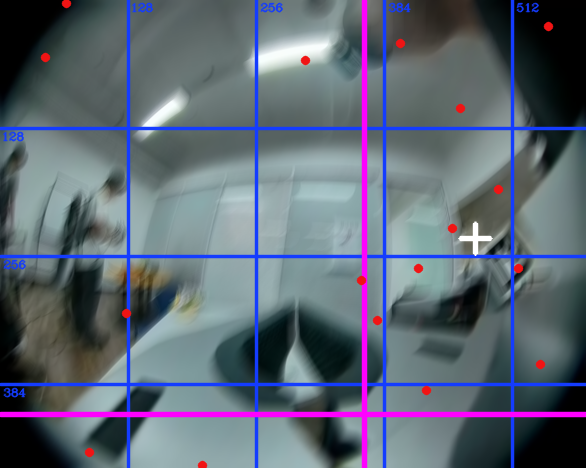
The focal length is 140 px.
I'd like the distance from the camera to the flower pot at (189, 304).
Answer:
0.81 m
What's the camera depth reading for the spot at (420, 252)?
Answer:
1.27 m
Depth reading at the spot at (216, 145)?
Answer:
2.44 m
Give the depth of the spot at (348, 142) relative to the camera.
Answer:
1.75 m
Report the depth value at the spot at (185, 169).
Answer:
2.54 m
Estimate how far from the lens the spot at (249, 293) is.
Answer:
1.53 m
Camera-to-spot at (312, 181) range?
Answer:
1.69 m
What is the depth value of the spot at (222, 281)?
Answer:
1.66 m
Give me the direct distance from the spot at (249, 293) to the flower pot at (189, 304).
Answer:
0.79 m
